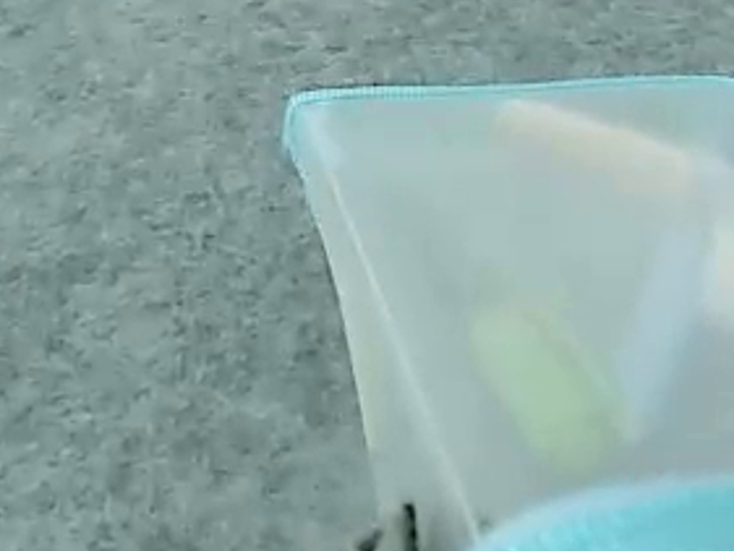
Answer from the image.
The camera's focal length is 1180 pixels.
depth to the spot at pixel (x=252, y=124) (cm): 31.8
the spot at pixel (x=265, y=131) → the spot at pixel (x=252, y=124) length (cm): 0.5
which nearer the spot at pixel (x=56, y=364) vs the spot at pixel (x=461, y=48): spot at pixel (x=56, y=364)
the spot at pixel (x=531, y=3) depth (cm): 33.7
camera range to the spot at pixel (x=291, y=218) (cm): 29.0
